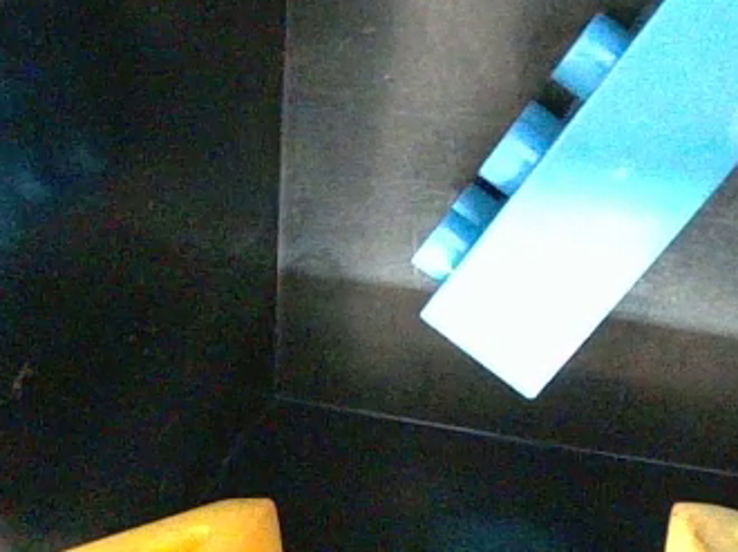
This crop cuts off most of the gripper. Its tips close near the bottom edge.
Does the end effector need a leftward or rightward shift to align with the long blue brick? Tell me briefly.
The answer is right.
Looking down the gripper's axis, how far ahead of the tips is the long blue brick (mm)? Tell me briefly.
Around 30 mm forward.
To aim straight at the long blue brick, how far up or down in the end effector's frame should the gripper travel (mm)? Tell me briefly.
Offset is 33 mm up.
